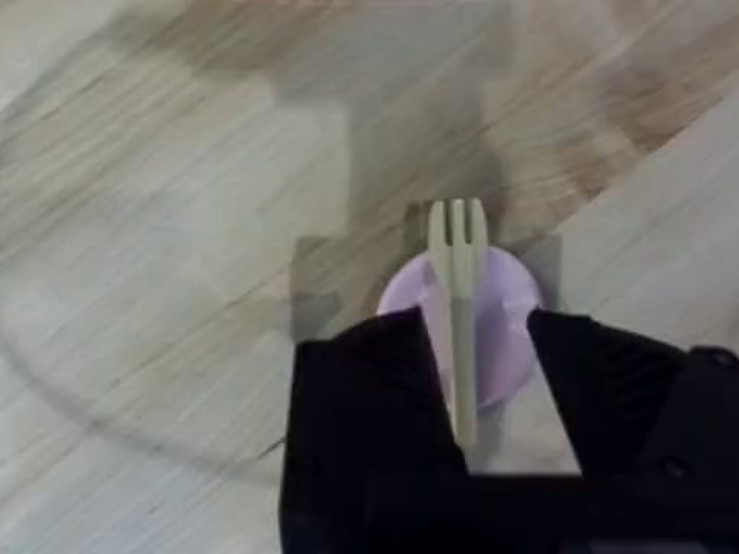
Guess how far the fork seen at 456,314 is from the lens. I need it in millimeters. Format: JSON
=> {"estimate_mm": 248}
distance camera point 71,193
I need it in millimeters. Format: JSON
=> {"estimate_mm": 230}
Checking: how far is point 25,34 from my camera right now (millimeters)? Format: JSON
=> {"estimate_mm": 217}
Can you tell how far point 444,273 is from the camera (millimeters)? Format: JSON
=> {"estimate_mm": 244}
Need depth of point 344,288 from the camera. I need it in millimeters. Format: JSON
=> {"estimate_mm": 256}
